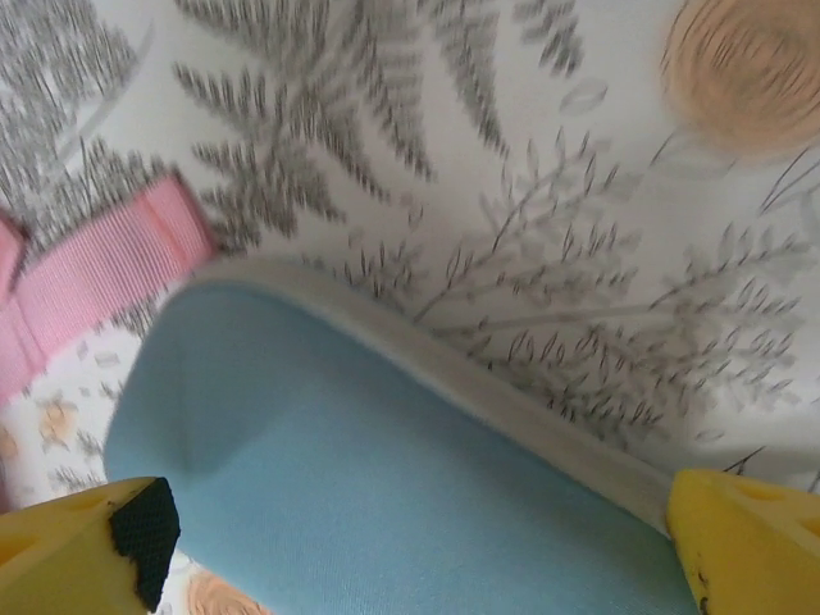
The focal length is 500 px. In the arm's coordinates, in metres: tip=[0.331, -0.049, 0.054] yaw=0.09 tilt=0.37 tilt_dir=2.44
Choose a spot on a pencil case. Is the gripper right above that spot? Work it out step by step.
Pencil case: at (385, 500)
Spot straight below the gripper: (428, 479)
Error right in the image ~ -0.010 m
Error up in the image ~ -0.005 m
Image right, in the arm's axes = (cos(yaw), sin(yaw)) = (cos(0.09), sin(0.09)) = (0.996, 0.090)
Image up, in the arm's axes = (-sin(yaw), cos(yaw)) = (-0.090, 0.996)
Move = error right * image right + error up * image up = -0.010 * (0.996, 0.090) + (-0.005) * (-0.090, 0.996) = (-0.010, -0.006) m
New position = tip + move = (0.331, -0.049) + (-0.010, -0.006) = (0.321, -0.055) m
Distance to move = sqrt((-0.010)**2 + (-0.006)**2) = 0.012 m
Lined up (within 0.02 m)? 0.012 < 0.02, so yes
